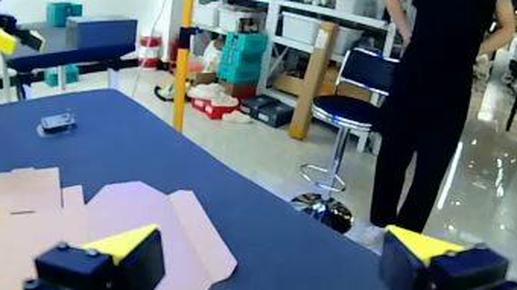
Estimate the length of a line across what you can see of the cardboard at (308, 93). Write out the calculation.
Real size ≈ 96.2 cm
Edges: (295, 136), (331, 22)
Apparent size = √((331 - 295)² + (136 - 22)²) = 120 px
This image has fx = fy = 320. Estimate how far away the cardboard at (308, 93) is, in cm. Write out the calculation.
Depth = focal length × real size / apparent size = 320 × 96.2 / 120 = 256.5 cm
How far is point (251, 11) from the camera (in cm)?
307.9
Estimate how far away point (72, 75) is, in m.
2.687
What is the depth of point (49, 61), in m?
1.166
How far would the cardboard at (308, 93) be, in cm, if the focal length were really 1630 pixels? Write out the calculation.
Depth = focal length × real size / apparent size = 1630 × 96.2 / 120 = 1306.7 cm
